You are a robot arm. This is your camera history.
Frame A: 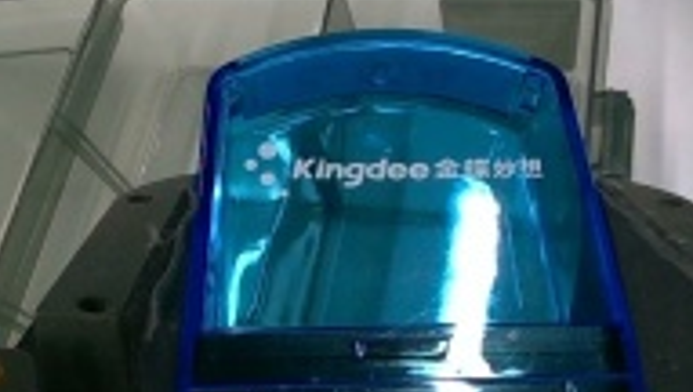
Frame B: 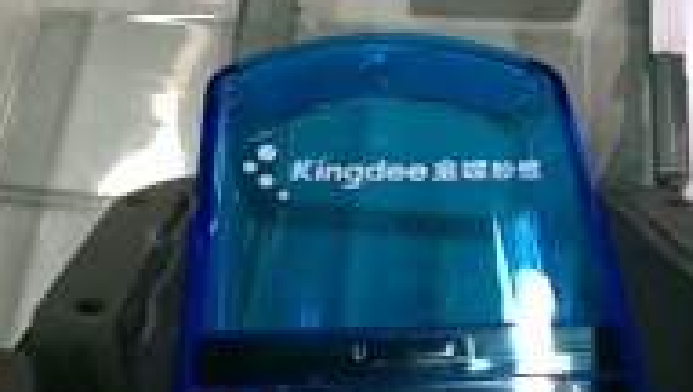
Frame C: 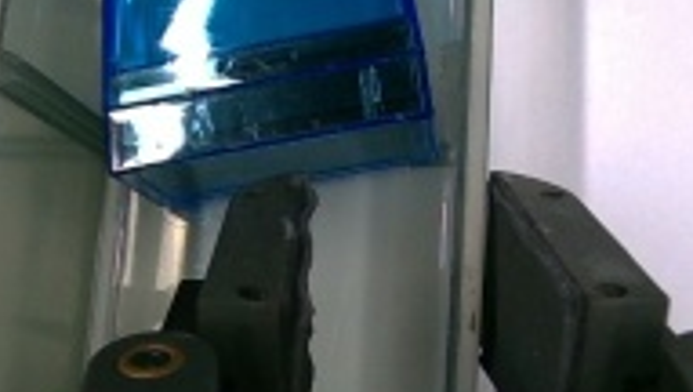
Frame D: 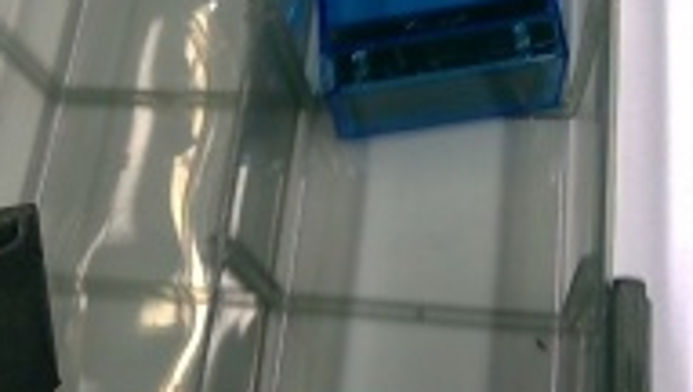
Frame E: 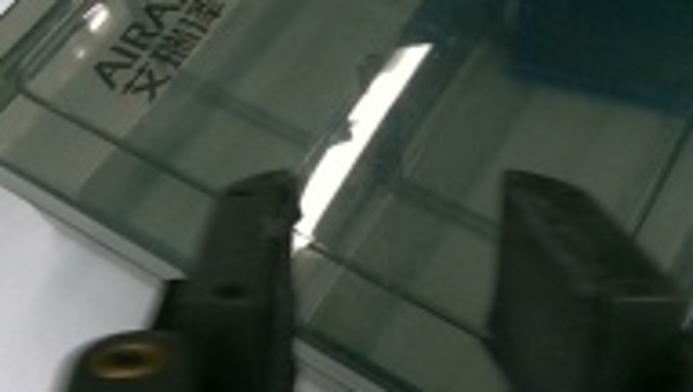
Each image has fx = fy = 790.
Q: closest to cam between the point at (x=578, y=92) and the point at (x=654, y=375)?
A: The point at (x=654, y=375).
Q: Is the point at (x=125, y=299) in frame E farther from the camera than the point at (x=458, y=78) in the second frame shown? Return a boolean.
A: True
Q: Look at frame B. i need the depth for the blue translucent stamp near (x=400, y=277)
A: About 92 millimetres.
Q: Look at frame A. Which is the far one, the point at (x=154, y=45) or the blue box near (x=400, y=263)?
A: The point at (x=154, y=45).
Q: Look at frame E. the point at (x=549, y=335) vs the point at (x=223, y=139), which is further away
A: The point at (x=223, y=139).
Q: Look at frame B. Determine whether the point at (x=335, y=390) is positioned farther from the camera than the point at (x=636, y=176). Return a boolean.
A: False
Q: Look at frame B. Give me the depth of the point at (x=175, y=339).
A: About 86 millimetres.
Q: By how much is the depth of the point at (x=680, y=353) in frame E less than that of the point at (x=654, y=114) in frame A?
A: 132 millimetres.
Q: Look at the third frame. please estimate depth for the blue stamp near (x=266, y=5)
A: About 122 millimetres.
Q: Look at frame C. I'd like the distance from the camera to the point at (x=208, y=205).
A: About 141 millimetres.
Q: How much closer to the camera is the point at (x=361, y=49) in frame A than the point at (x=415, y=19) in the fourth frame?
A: 67 millimetres.
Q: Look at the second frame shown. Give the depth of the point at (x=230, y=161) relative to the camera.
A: About 99 millimetres.
